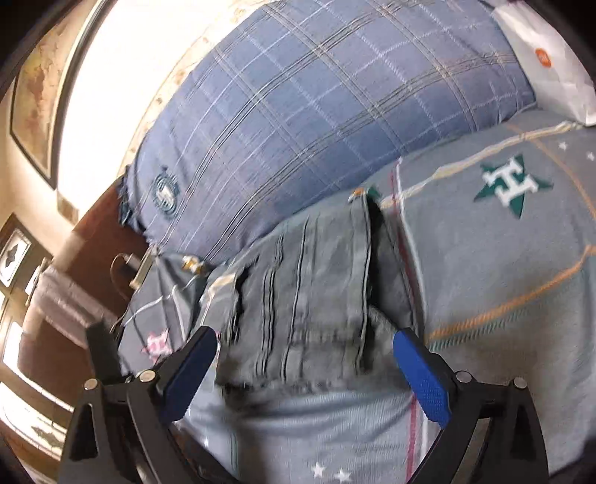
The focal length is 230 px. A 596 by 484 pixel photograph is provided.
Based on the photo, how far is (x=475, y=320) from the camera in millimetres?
145

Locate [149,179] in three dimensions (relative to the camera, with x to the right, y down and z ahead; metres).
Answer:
(-0.478, -0.259, 0.569)

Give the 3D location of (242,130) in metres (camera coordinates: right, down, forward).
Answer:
(-0.126, -0.280, 0.418)

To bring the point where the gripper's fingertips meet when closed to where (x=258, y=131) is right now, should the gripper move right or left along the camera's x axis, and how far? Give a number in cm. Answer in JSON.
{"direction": "left", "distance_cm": 8.9}

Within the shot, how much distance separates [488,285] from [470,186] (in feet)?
0.433

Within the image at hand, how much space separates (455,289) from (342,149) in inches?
12.91

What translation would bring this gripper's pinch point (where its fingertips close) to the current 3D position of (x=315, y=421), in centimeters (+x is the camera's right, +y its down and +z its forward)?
(1.3, 12.7, 6.4)

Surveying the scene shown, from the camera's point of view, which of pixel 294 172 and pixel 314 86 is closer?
pixel 314 86

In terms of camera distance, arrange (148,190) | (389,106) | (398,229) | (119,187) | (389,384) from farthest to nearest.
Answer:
(119,187) > (148,190) > (389,106) > (398,229) > (389,384)

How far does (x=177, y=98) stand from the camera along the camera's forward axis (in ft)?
1.355

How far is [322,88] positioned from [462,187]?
298 millimetres

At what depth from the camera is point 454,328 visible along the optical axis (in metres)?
0.156

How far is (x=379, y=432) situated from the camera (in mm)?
149

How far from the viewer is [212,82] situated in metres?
0.369

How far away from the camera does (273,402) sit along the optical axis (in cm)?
23.5

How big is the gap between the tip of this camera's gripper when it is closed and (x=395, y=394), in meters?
0.116

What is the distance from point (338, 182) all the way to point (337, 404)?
389 millimetres

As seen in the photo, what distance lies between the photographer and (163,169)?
0.534 meters

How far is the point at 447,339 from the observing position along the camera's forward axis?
0.155 meters

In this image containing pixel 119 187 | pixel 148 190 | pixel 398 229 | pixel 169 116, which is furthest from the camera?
pixel 119 187

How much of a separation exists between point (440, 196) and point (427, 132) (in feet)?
0.598

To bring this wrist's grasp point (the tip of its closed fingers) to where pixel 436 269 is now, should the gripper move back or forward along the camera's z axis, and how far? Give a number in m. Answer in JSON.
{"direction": "forward", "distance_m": 0.068}

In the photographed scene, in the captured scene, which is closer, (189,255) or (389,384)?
(389,384)

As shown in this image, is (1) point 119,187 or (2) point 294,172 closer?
(2) point 294,172

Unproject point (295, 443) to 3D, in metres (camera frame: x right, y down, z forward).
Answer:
(-0.006, 0.197, 0.191)

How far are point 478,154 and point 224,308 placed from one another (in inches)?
20.91

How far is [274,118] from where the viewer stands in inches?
15.22
